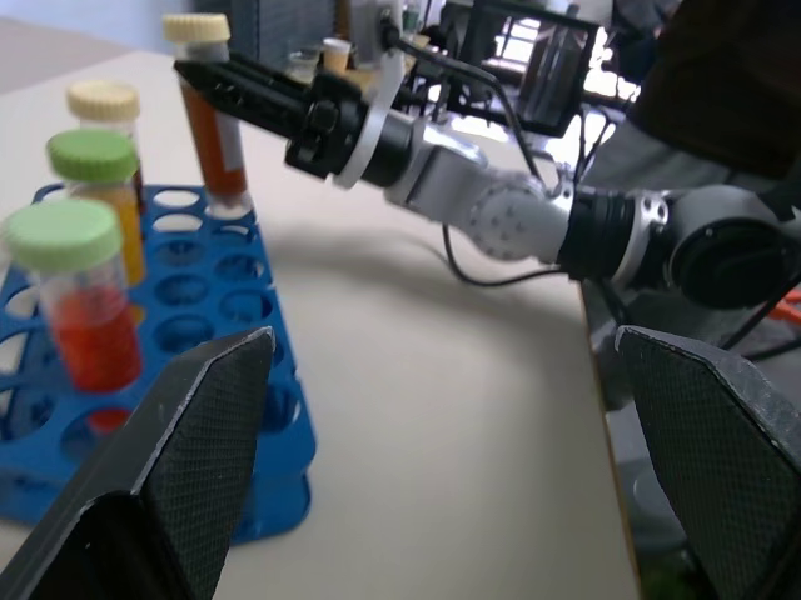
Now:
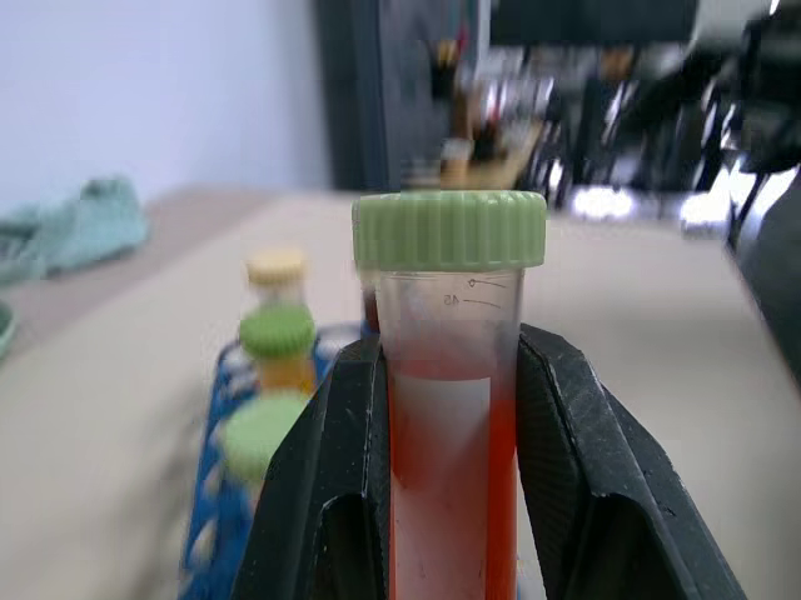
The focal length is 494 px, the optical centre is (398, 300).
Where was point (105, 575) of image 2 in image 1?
out of view
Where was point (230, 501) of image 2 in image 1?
[32, 322]
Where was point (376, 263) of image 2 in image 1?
moved
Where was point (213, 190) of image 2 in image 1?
[38, 29]
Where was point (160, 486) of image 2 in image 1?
out of view
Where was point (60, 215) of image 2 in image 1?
out of view
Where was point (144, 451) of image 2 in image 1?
out of view
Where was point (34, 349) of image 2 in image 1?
out of view
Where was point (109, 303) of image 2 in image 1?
out of view
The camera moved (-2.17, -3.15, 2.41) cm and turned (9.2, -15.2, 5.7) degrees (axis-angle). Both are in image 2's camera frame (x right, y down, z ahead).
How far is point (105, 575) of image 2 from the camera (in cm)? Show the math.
In image 1: out of view, so can't triangulate
Depth: about 23.9 cm
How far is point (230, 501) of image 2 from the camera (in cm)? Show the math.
In image 1: (32, 322)
Lens distortion: small
Without the rotation = (32, 322) rotated by (-9.2, 15.2, -5.7) degrees = (206, 421)
Parallax in y = 421 - 501 = -80 px
Pixels from centre = 421 - 300 = 121 px
Depth = (focal length * move down - pixels from centre * move ahead) / parallax = (494 * (-3.15) - 121 * 2.41) / (-80) = (-1556.1 - 291.61) / (-80) = -1847.71 / (-80) = 23.1 cm
